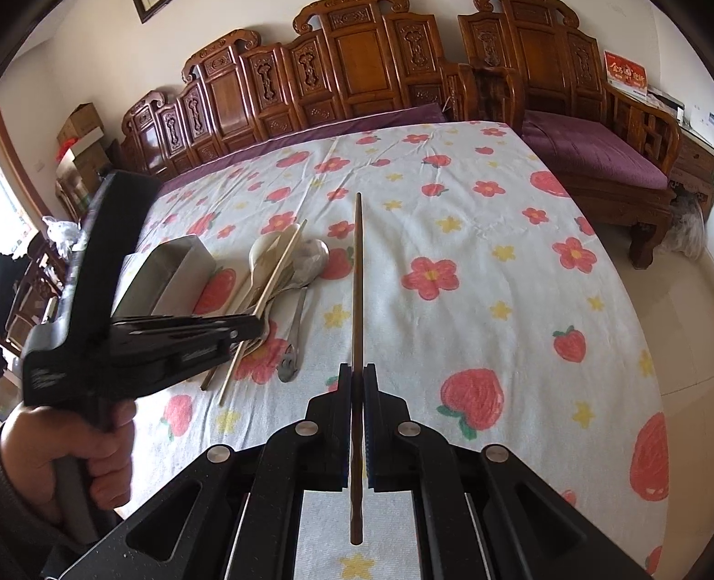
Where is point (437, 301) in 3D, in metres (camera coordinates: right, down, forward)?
(0.072, 0.010, 0.245)

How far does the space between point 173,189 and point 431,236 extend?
4.801 ft

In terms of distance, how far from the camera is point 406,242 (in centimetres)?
30.4

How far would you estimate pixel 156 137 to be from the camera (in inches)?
49.55

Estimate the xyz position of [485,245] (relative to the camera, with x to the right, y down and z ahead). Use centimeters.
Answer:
(13.6, -4.8, 27.5)

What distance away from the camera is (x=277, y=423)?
20.4cm

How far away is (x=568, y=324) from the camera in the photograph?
0.194 meters

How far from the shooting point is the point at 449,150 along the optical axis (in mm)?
441

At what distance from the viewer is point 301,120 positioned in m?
1.141

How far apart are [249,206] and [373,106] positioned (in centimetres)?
91.2

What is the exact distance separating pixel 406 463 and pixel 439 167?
1.407 ft

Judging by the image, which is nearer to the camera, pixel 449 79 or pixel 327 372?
pixel 327 372

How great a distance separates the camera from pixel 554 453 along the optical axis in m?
0.136

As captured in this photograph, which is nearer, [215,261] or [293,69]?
[215,261]

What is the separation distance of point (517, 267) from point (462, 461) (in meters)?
0.234

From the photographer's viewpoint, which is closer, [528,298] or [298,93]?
[528,298]

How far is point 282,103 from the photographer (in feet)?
3.585
